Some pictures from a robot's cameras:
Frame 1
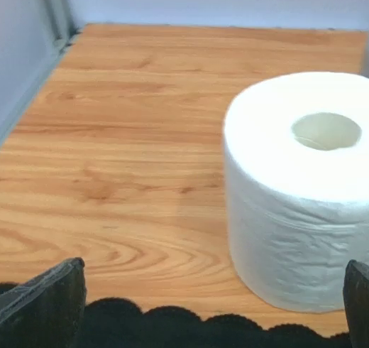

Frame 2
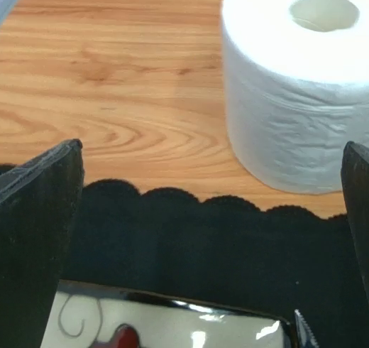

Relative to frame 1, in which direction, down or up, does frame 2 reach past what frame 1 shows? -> down
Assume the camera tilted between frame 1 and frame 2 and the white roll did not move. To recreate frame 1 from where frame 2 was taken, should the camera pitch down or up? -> up
